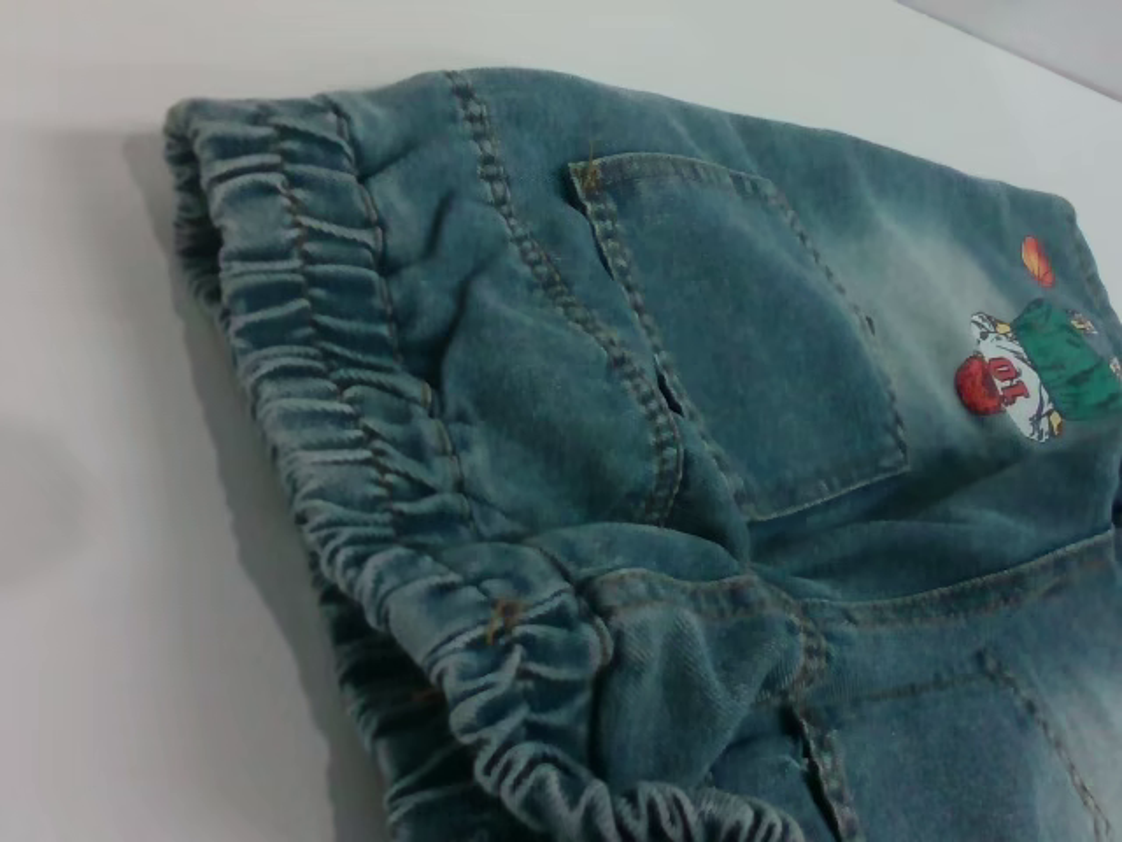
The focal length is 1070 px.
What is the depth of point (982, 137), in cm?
56.8
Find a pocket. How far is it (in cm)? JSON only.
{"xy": [765, 351], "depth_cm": 34.3}
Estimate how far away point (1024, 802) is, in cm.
30.0
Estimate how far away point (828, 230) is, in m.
0.408
